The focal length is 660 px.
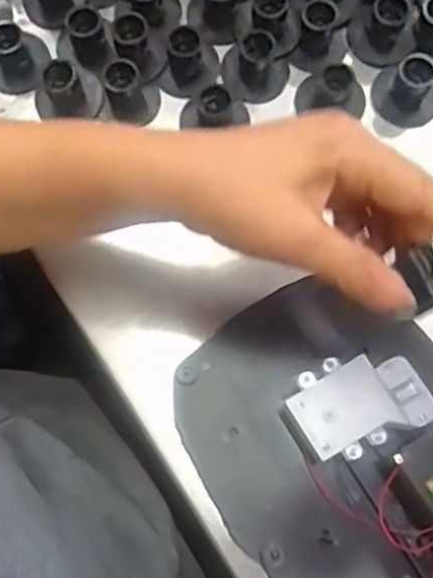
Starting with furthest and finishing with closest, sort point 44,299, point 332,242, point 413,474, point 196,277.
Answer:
point 44,299 > point 196,277 > point 413,474 > point 332,242

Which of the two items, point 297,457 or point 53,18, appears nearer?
point 297,457

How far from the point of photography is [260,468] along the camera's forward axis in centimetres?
34.7

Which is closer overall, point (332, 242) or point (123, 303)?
point (332, 242)

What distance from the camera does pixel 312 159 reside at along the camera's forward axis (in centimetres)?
26.9

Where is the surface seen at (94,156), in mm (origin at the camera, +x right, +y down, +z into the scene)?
(-51, -55, 281)

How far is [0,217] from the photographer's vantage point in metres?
0.32

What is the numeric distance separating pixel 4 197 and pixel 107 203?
0.05 meters

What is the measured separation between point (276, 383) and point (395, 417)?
0.217ft

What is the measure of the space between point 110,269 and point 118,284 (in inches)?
0.46

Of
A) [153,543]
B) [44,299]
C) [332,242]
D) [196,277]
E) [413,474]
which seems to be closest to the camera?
[332,242]

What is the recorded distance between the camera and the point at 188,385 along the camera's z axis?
36.0 centimetres

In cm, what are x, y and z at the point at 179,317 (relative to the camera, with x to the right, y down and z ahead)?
(-2.5, 2.0, 45.6)

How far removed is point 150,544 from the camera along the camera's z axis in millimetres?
401

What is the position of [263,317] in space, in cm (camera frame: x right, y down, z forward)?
(2.6, 1.7, 37.3)

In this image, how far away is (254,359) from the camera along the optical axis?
14.43 inches

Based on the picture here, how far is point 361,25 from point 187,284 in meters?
0.19

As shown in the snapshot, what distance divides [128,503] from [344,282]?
8.76 inches

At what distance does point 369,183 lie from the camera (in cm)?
27.2

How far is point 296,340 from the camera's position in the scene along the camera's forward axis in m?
0.37

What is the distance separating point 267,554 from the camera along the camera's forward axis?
0.33 metres

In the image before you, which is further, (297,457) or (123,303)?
(123,303)

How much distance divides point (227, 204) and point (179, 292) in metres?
0.18
